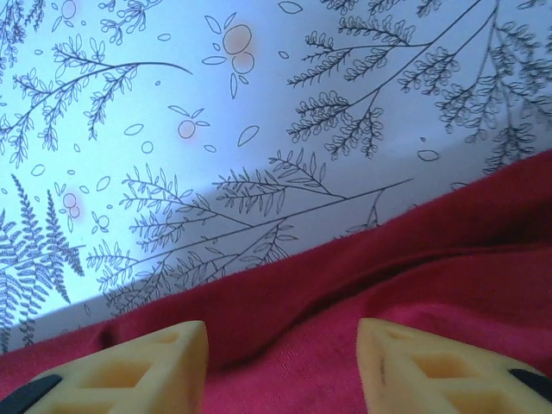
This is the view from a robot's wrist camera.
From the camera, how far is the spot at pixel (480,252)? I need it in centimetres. 10.5 centimetres
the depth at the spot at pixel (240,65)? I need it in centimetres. 13.7 centimetres
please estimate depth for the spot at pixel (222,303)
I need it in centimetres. 13.7 centimetres
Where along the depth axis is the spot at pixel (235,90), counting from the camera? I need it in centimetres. 13.8 centimetres
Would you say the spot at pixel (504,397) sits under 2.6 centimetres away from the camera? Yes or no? no
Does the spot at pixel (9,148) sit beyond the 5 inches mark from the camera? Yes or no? yes
